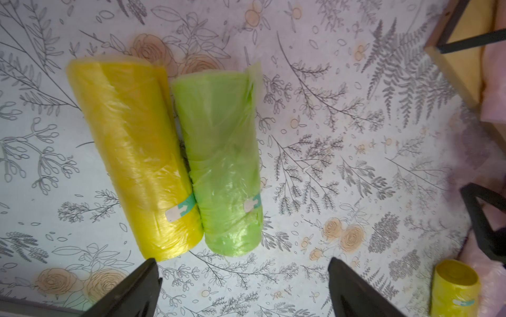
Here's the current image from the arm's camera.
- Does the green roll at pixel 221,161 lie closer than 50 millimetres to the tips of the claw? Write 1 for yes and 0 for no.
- 0
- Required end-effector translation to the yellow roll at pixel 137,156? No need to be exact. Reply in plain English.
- Seen from the gripper's frame, the fingertips reach the yellow roll at pixel 137,156 by moving 67 millimetres left, 43 millimetres up and 37 millimetres forward.
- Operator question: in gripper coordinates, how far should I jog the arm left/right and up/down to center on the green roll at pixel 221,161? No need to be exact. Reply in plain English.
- The sideways and vertical offset from the gripper's axis to the green roll at pixel 221,161 is 17 millimetres left and 35 millimetres up.
